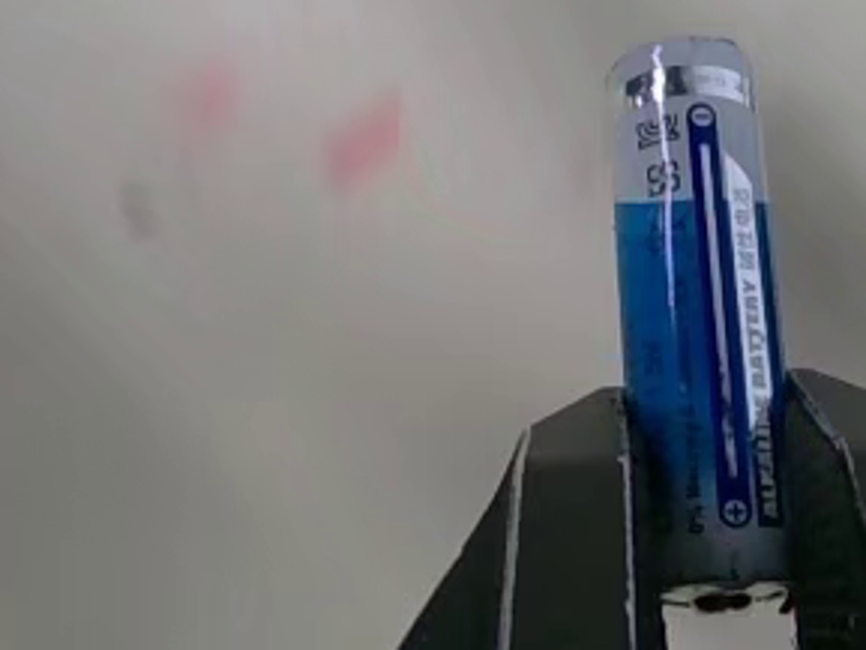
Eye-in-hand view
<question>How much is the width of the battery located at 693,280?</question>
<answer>0.5 in.</answer>
